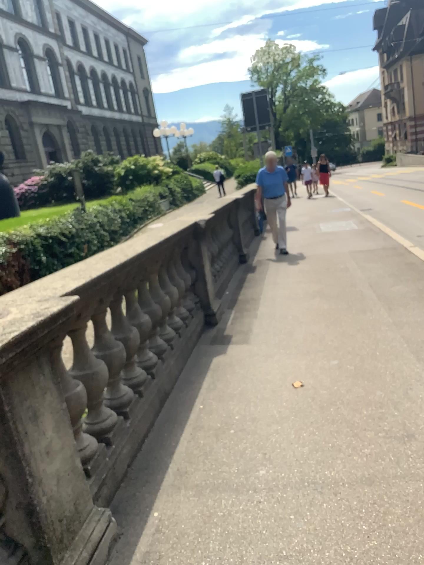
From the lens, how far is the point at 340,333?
3.95m

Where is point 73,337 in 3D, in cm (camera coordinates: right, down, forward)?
(-62, 28, 214)

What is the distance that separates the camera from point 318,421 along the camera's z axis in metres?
2.69

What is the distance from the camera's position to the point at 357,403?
2824 mm

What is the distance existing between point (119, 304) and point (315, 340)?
1837mm

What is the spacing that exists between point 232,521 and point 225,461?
42cm

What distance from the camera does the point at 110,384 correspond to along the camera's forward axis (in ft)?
8.49

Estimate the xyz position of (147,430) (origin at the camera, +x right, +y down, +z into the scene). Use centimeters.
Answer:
(-37, 90, 277)

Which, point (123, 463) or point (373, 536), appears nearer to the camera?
point (373, 536)

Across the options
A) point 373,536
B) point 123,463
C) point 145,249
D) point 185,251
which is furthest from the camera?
point 185,251

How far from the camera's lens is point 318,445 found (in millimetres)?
2461

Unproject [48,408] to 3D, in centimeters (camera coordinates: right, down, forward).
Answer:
(-57, 46, 166)

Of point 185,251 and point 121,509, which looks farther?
point 185,251

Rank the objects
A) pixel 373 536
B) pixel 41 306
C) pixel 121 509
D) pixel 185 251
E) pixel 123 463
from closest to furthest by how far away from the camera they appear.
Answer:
1. pixel 41 306
2. pixel 373 536
3. pixel 121 509
4. pixel 123 463
5. pixel 185 251

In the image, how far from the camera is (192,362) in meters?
3.75

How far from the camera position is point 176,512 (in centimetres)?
208

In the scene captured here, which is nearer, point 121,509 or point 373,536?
point 373,536

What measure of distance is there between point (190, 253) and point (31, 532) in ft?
9.94

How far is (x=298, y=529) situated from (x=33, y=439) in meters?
1.11

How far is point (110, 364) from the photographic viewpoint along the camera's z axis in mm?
2557

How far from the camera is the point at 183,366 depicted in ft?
12.0

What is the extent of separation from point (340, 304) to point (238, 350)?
4.35ft

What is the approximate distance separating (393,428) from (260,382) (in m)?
0.97
